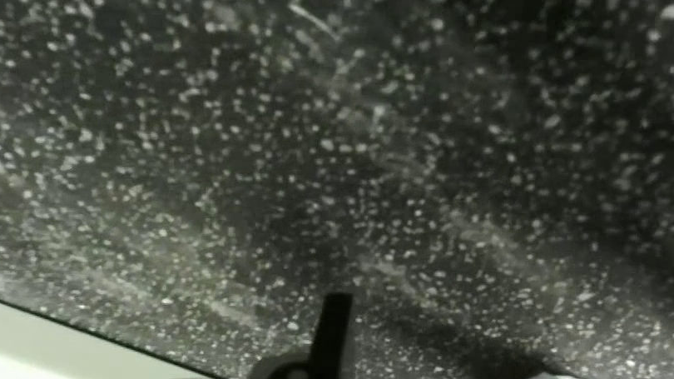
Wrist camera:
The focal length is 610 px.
If I drew a straight line from the spot at [226, 185] to the spot at [283, 52], how long would it be? Report lengths in millimeters.
=> ~45 millimetres
If I drew a straight line from the spot at [306, 309] to the spot at [552, 372], how long would it be? Report lengths in millimeters.
=> ~81 millimetres
If I drew a straight line from the spot at [313, 2] to the spot at [147, 163], how long would it be? Report lengths in millimeters.
=> ~66 millimetres
So is the spot at [306, 309] further from the camera than 80 millimetres, would you say?
=> yes
